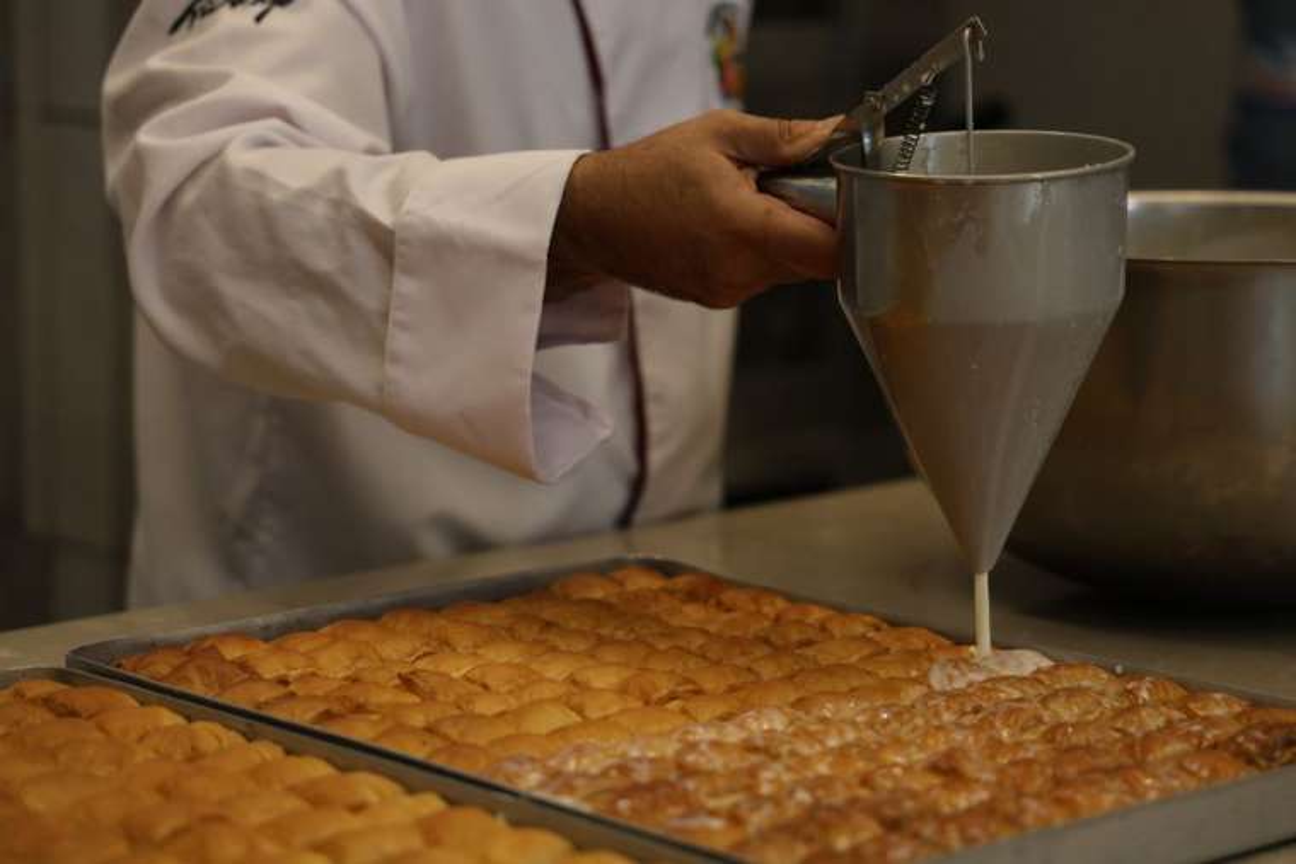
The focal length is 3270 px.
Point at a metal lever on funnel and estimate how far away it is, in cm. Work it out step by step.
Position in the image: (868, 125)
Opposite edges: (786, 201), (979, 21)
Size in the image = sqrt((979 - 786)^2 + (201 - 21)^2) = 264 px
Actual size ≈ 13.7 cm
Depth = focal length * actual size / size in the image = 3270 * 13.7 / 264 = 169.7 cm
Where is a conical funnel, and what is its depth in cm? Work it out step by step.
Position in the image: (983, 302)
Opposite edges: (969, 564), (996, 132)
Size in the image = sqrt((996 - 969)^2 + (564 - 132)^2) = 433 px
Actual size ≈ 21.9 cm
Depth = focal length * actual size / size in the image = 3270 * 21.9 / 433 = 165.4 cm
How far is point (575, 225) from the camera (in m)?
1.833
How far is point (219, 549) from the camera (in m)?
2.191
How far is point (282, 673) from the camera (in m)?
1.738
